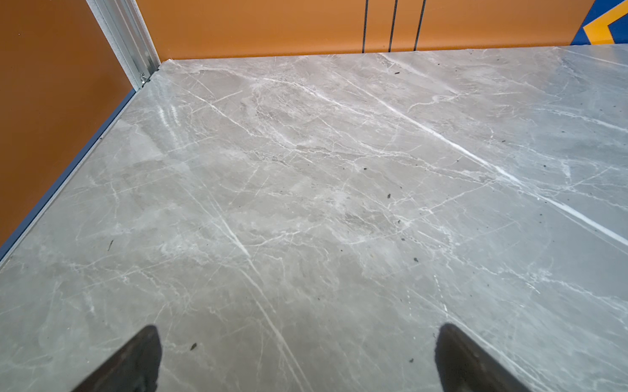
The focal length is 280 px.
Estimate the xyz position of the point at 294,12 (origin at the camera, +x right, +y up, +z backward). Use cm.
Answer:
(-2.7, 23.6, -37.6)

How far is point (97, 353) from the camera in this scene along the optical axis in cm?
16.9

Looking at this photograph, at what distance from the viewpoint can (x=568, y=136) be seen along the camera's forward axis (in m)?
0.263

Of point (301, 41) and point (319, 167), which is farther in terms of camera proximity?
point (301, 41)

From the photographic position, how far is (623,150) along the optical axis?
0.816ft

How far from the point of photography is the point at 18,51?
26.1 cm

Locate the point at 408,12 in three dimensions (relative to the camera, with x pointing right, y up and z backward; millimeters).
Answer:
(125, 230, -372)

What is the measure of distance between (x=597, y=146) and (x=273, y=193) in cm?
28.0

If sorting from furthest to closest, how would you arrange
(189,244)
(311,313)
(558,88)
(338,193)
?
(558,88) → (338,193) → (189,244) → (311,313)

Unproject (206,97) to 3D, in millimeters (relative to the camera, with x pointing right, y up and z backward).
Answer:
(-131, 112, -334)

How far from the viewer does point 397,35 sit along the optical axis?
0.394 m

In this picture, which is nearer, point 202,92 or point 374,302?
point 374,302

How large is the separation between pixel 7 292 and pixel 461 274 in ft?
1.017

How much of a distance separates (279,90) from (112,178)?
194mm

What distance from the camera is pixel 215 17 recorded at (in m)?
0.385

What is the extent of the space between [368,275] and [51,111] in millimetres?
366

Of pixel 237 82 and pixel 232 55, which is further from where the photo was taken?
pixel 232 55

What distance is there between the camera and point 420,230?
21.0 centimetres

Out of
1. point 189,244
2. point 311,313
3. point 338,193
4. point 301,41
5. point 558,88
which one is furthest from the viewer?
point 301,41

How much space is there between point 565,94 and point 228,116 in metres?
0.357

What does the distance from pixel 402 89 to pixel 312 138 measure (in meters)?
0.126

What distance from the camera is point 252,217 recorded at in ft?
0.733

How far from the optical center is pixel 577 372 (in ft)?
0.511
